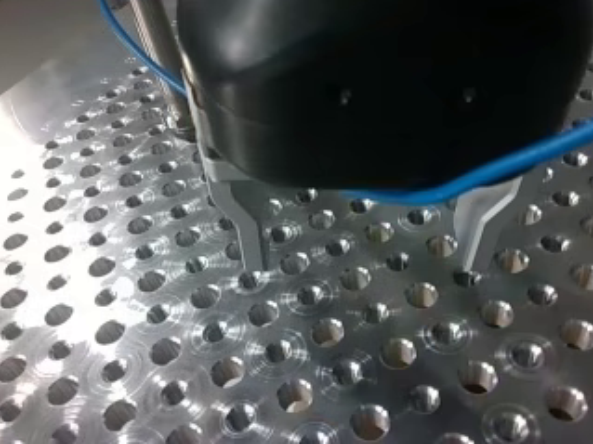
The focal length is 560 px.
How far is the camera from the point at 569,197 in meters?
0.172

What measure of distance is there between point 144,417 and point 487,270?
0.100 metres

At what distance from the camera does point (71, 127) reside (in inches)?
10.00

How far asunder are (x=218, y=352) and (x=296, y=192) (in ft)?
0.215

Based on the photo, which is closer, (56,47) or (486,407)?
(486,407)

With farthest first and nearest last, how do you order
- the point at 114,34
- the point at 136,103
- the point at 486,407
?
the point at 114,34 > the point at 136,103 > the point at 486,407

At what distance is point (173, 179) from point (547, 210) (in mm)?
131

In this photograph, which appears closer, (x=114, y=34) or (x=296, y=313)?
(x=296, y=313)

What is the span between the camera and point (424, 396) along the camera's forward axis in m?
0.135

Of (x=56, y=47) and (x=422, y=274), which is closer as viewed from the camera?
(x=422, y=274)

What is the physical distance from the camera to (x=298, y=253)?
176 millimetres

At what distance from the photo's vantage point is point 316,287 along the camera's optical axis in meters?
0.164

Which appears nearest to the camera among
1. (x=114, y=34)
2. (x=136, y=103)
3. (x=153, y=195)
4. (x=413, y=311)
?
(x=413, y=311)

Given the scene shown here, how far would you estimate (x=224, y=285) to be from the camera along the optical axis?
0.563 ft

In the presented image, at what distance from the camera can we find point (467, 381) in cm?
13.7

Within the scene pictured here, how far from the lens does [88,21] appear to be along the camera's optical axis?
339 mm

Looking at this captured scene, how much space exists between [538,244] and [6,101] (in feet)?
0.824

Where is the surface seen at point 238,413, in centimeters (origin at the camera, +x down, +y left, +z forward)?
(4.8, 1.4, 14.1)

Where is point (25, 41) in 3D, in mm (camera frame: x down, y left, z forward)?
(-103, 154, 333)

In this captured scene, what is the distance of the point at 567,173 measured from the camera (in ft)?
0.589

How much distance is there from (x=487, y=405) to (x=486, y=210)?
1.82 inches

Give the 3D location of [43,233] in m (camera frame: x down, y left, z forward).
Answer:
(0.004, 0.089, 0.204)
